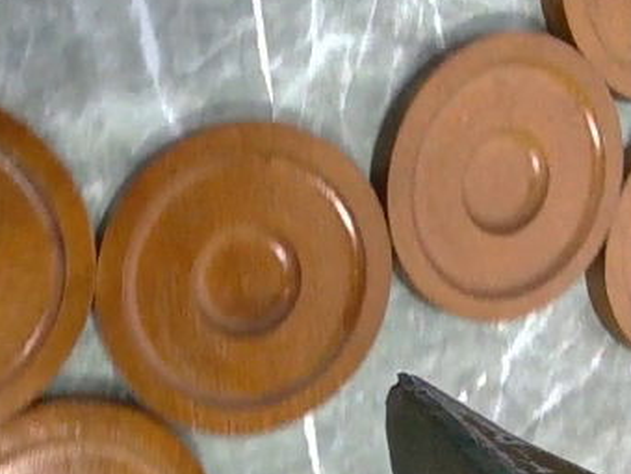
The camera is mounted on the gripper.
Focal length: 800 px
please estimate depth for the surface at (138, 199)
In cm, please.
Around 25.2 centimetres

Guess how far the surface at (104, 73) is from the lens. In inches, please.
Around 9.9 inches

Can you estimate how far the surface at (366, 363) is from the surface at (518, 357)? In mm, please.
Around 73 millimetres

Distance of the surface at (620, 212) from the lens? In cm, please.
Around 34.7 centimetres

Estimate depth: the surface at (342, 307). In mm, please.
Around 293 millimetres

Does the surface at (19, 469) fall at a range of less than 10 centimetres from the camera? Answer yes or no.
No

